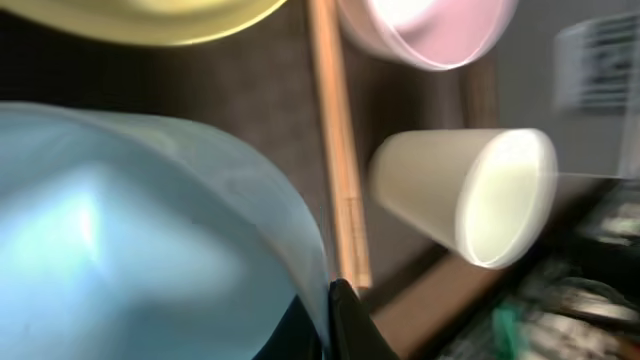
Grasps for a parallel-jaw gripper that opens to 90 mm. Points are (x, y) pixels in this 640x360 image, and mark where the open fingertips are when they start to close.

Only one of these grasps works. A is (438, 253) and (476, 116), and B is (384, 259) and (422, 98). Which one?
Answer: A

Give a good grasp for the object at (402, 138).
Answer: [[438, 254], [479, 117]]

